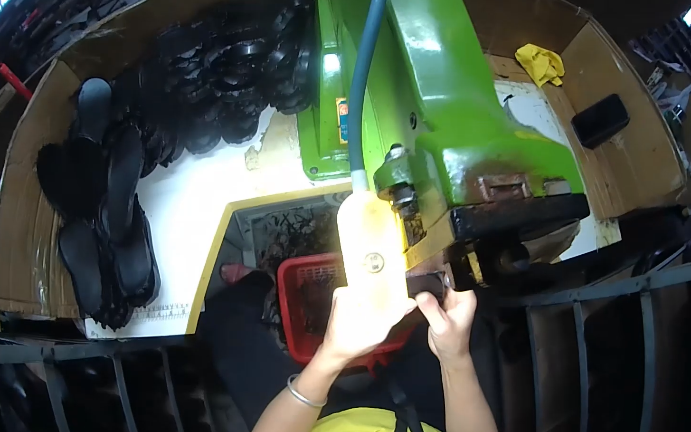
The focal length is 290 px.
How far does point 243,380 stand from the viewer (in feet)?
3.36

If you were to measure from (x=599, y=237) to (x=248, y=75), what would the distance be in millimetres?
763

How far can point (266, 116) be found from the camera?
0.52 m

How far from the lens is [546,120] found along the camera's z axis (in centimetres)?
57.8

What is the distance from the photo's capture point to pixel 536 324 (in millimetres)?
753

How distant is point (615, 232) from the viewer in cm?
49.0

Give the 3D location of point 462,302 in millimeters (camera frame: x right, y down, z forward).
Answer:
(136, 98, 309)

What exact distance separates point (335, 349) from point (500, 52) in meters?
0.81

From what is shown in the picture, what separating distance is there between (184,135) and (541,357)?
3.752ft

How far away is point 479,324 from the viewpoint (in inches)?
46.08

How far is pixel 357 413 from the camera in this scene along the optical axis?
15.47 inches

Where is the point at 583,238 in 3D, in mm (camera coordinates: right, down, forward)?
(510, 34, 474)

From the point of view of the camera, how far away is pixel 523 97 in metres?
0.60

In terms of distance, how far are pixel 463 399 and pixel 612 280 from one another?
71.9 cm

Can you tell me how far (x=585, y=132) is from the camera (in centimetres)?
55.5

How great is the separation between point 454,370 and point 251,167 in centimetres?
44.4

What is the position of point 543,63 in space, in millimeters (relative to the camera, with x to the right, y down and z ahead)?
(536, -440, 589)
